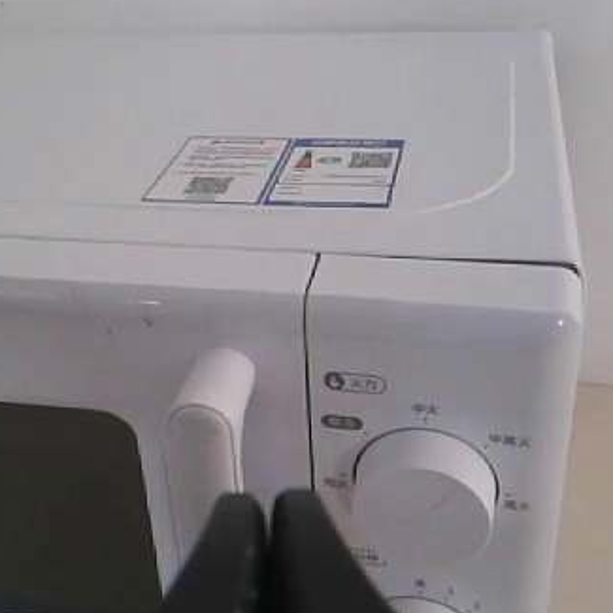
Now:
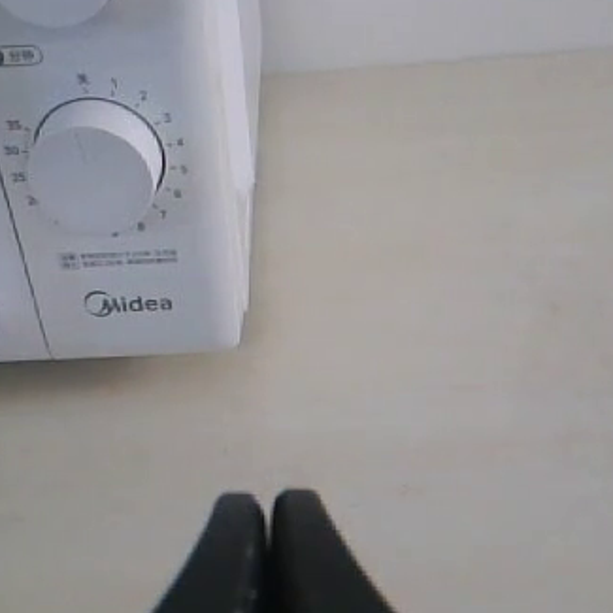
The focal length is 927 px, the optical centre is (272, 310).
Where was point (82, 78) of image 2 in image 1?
[419, 583]
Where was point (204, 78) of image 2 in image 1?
[539, 596]
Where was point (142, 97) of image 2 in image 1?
[475, 606]
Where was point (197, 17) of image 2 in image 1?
[543, 552]
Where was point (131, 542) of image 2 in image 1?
out of view
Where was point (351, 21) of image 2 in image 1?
out of view
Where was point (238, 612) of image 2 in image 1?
on the gripper
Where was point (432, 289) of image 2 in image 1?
out of view
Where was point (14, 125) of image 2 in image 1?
hidden
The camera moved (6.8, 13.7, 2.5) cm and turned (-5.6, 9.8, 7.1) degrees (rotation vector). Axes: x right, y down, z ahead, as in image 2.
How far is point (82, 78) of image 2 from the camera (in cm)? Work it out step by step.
Match in image 1: (419, 583)
Lens distortion: small
Corrected for the turn = (419, 583) rotated by (5.6, -9.8, -7.1) degrees = (284, 474)
Disparity in y = 474 - 78 = 396 px
Pixels from centre = 474 - 310 = 164 px
Depth = (focal length * move down - pixels from centre * move ahead) / disparity = (927 * 13.7 - 164 * 2.5) / 396 = (12699.9 - 410) / 396 = 12289.9 / 396 = 31.0 cm
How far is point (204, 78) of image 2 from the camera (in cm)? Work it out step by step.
Match in image 1: (539, 596)
Lens distortion: small
Corrected for the turn = (539, 596) rotated by (5.6, -9.8, -7.1) degrees = (396, 468)
Disparity in y = 468 - 78 = 390 px
Pixels from centre = 468 - 310 = 158 px
Depth = (focal length * move down - pixels from centre * move ahead) / disparity = (927 * 13.7 - 158 * 2.5) / 390 = (12699.9 - 395) / 390 = 12304.9 / 390 = 31.6 cm
